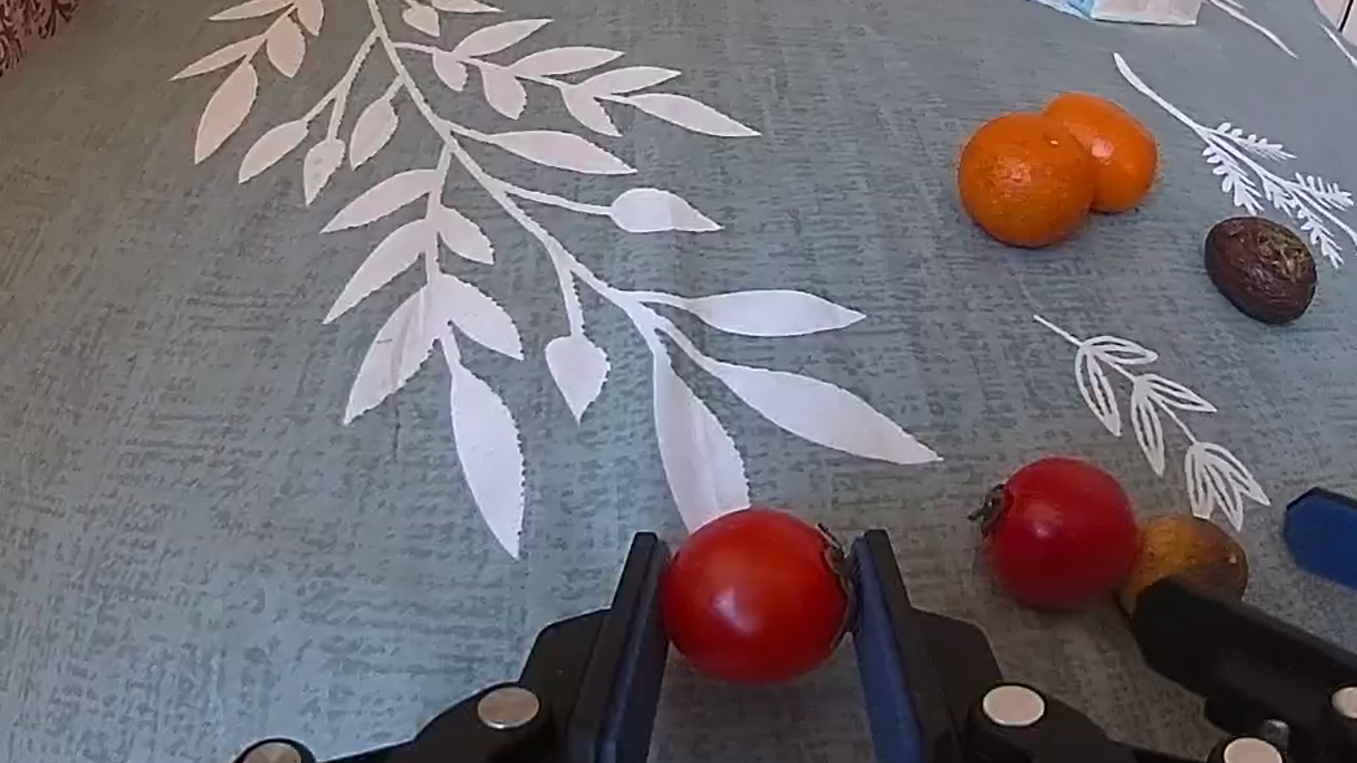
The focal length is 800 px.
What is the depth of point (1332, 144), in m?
0.318
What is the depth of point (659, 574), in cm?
11.1
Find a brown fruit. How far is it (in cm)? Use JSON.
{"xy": [1185, 554], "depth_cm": 13.3}
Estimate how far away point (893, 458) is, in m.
0.165
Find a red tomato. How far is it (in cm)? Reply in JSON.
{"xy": [756, 596], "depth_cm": 10.5}
